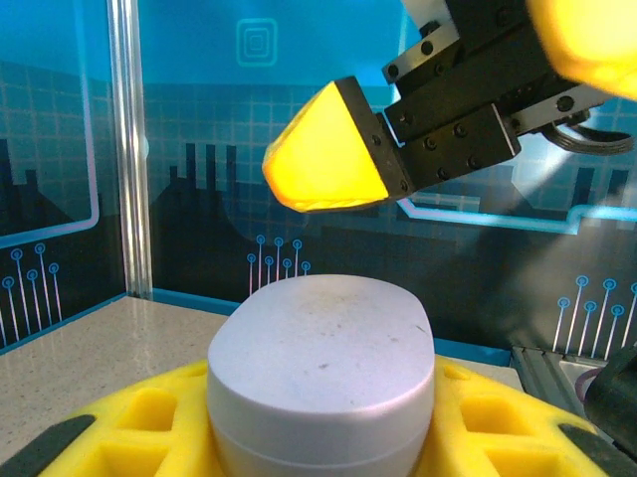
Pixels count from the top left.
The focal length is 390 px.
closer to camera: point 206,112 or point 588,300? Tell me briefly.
Closer: point 588,300
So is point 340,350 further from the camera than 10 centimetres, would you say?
No
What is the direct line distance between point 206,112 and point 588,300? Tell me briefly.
About 71.1 centimetres apart.
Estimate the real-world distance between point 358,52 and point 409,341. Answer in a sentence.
It comes to 63.2 centimetres.
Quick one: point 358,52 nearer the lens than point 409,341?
No
